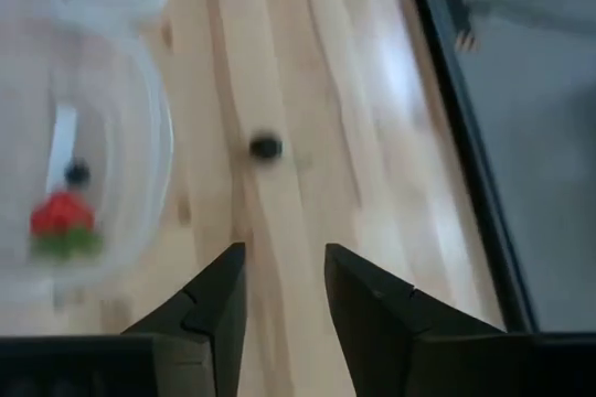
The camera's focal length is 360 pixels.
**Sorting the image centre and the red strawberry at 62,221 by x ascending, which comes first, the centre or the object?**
The object

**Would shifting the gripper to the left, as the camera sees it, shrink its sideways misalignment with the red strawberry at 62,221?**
Yes

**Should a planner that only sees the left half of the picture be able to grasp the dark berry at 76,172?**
Yes

